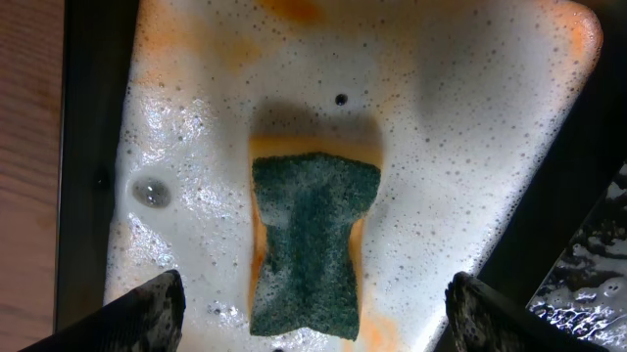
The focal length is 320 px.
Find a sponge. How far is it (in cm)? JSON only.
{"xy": [314, 184], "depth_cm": 12.5}
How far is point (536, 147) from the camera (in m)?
0.144
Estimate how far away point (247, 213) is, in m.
0.149
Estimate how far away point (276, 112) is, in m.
0.134
